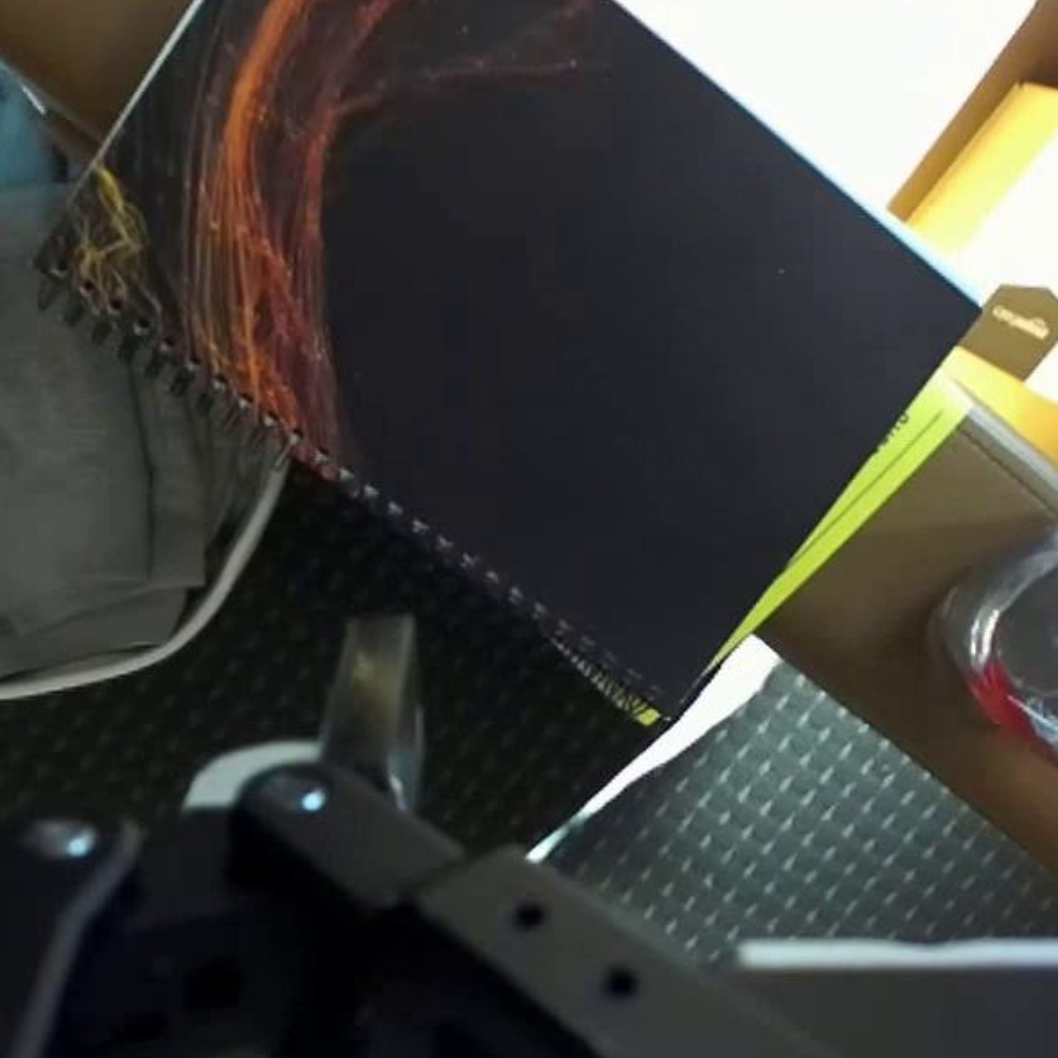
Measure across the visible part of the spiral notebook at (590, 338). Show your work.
Physical span ≈ 21.9 cm
Edge pixels: (177, 32), (825, 512)
Span in pixels = √((825 − 177)² + (512 − 32)²) = 806 px
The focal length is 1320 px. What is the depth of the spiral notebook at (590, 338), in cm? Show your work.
Distance from the camera = focal length × physical span ÷ span in pixels = 1320 × 21.9 ÷ 806 = 35.9 cm
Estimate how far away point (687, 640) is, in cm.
38.5
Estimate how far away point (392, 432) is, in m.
0.37
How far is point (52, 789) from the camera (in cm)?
110.1
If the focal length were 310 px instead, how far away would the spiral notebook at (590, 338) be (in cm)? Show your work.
Distance from the camera = focal length × physical span ÷ span in pixels = 310 × 21.9 ÷ 806 = 8.4 cm
